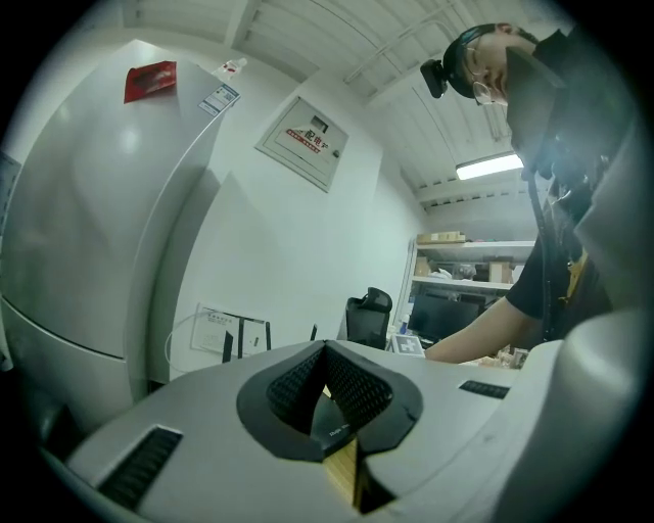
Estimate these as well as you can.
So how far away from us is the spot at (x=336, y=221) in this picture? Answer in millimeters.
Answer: Roughly 920 millimeters
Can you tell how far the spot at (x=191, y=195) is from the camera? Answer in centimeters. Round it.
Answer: Roughly 50 centimeters
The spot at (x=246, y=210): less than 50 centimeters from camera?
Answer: No
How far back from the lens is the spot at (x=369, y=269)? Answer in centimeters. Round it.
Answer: Roughly 141 centimeters
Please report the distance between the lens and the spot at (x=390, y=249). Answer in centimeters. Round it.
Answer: Roughly 163 centimeters
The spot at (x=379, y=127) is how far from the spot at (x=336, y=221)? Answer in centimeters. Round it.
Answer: Roughly 124 centimeters
